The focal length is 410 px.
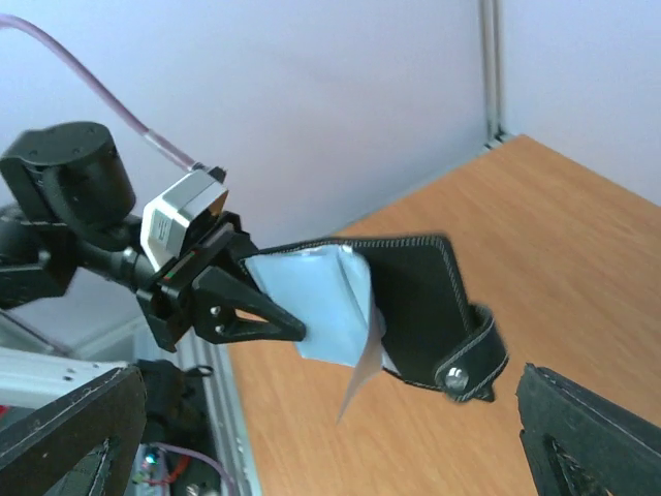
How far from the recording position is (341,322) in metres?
0.25

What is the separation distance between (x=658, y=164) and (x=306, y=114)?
0.54 metres

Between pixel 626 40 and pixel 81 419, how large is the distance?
0.70 m

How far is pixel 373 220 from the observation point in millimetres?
789

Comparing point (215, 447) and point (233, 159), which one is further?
point (233, 159)

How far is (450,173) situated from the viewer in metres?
0.81

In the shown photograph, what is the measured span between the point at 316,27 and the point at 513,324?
1.746 feet

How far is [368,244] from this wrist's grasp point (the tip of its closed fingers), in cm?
12.8

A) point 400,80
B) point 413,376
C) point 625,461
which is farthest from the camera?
point 400,80

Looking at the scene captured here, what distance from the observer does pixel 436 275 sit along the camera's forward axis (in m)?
0.19

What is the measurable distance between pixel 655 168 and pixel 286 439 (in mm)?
655

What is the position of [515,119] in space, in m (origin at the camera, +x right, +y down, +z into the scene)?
(0.383, -0.256, 0.821)

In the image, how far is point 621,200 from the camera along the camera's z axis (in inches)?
25.10

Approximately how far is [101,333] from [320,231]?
48.9 centimetres

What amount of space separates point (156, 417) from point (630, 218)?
0.72 meters

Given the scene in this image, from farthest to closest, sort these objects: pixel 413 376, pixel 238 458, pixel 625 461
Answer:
pixel 238 458
pixel 413 376
pixel 625 461

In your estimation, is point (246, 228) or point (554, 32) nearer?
point (554, 32)

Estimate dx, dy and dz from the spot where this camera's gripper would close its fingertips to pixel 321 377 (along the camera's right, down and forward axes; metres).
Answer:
(-0.009, 0.160, 0.499)

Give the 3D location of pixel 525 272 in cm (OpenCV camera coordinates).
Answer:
(29.6, 4.1, 60.6)

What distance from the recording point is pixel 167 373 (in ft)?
1.72

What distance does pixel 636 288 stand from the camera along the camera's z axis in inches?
21.07

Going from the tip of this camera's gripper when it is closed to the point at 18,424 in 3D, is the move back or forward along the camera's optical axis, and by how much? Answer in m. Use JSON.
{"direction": "back", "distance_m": 0.030}

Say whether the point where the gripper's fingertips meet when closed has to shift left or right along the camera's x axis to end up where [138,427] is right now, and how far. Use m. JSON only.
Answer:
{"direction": "left", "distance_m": 0.044}

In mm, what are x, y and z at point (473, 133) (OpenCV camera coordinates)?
(314, -239, 869)

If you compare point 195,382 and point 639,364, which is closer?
point 639,364

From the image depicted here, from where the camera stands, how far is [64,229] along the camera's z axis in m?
0.31

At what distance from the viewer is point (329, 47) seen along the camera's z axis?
0.66 m
